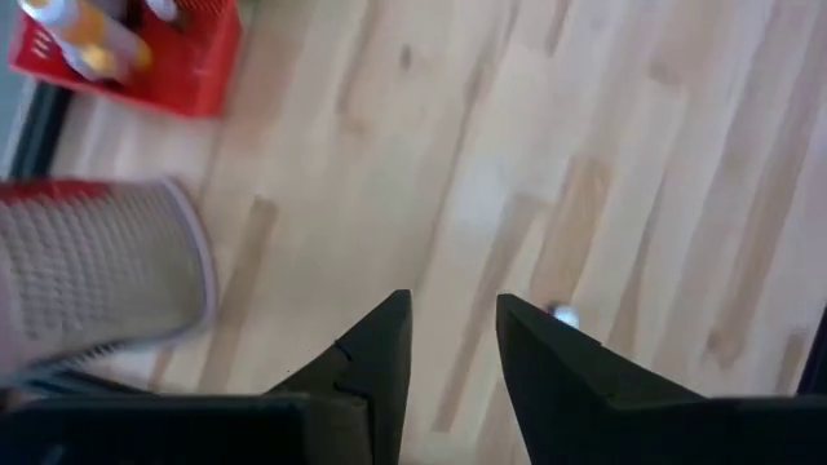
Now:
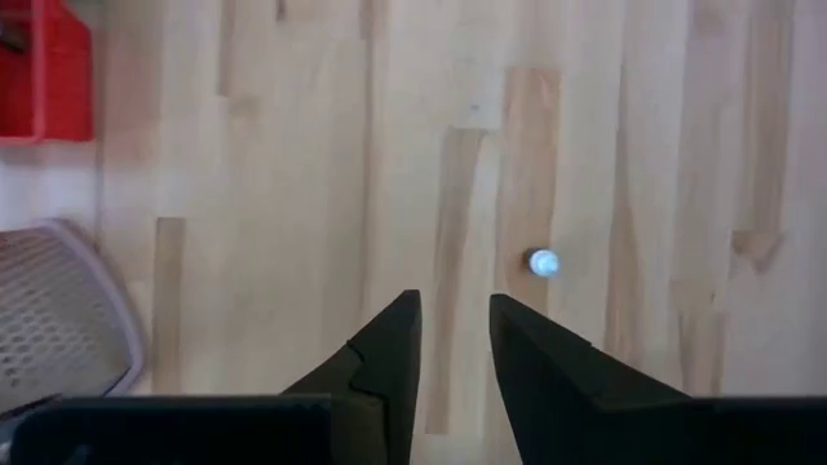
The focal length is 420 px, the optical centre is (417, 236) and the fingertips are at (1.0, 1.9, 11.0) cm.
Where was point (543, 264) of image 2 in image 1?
[563, 317]
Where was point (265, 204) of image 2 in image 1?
[349, 211]
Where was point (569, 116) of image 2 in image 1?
[612, 206]
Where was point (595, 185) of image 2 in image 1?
[617, 264]
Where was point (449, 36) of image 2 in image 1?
[535, 119]
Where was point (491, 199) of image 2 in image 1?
[534, 255]
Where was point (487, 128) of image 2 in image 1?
[545, 199]
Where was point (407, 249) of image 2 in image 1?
[455, 280]
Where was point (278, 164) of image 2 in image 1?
[369, 182]
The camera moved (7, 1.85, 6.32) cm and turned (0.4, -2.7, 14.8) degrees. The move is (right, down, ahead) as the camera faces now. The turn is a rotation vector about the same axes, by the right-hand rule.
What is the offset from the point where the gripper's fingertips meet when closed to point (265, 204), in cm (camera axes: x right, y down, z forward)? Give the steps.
Same point in image 1: (349, 211)
Lens distortion: small
Corrected for the turn = (349, 211) rotated by (-0.4, 2.7, -14.8) degrees = (365, 230)
Parallax in x = 365 − 265 = 100 px
Pixels from centre = 365 − 417 = -52 px
Depth = (focal length × move right − pixels from centre × move ahead) / parallax = (420 × 7 − (-52) × 6.32) / 100 = (2940 − (-328.64)) / 100 = 3268.64 / 100 = 32.7 cm
Right of the camera = (x − centre x) × depth / focal length = (265 − 417) × 32.7 / 420 = -11.8 cm
Down from the camera = (y − centre y) × depth / focal length = (204 − 236) × 32.7 / 420 = -2.5 cm
From the fingertips = (right, down, depth) − fingertips = (-11.8, -2.5, 32.7) − (1.0, 1.9, 11.0) = (-12.8, -4.4, 21.7) cm
Between the fingers? no
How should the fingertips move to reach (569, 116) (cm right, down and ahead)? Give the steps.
Same point in image 1: (612, 206)
Lens distortion: small
Corrected for the turn = (612, 206) rotated by (-0.4, 2.7, -14.8) degrees = (622, 156)
Parallax in x = 622 − 569 = 53 px
Pixels from centre = 622 − 417 = 205 px
Depth = (focal length × move right − pixels from centre × move ahead) / parallax = (420 × 7 − 205 × 6.32) / 53 = (2940 − 1295.6) / 53 = 1644.4 / 53 = 31.0 cm
Right of the camera = (x − centre x) × depth / focal length = (569 − 417) × 31.0 / 420 = 11.2 cm
Down from the camera = (y − centre y) × depth / focal length = (116 − 236) × 31.0 / 420 = -8.9 cm
From the fingertips = (right, down, depth) − fingertips = (11.2, -8.9, 31.0) − (1.0, 1.9, 11.0) = (10.2, -10.8, 20.0) cm
Between the fingers? no
